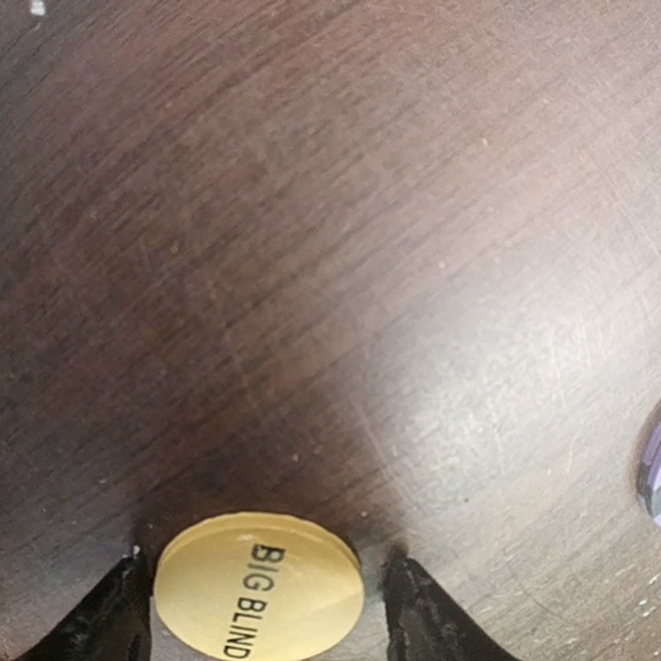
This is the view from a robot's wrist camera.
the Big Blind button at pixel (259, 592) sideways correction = left by 0.2 centimeters
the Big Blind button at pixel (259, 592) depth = 8.9 centimeters
